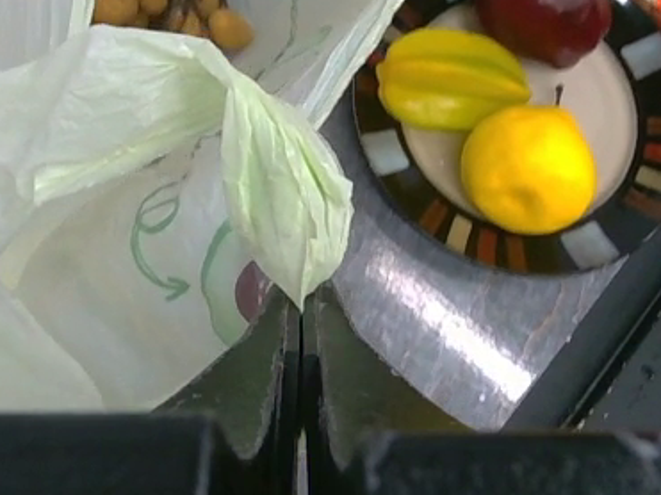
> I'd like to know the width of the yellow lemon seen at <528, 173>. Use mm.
Maybe 75 mm.
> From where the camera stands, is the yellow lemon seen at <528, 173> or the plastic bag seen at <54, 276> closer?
The plastic bag sits closer.
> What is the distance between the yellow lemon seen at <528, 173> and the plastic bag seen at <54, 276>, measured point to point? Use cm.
Around 26.2 cm, point to point.
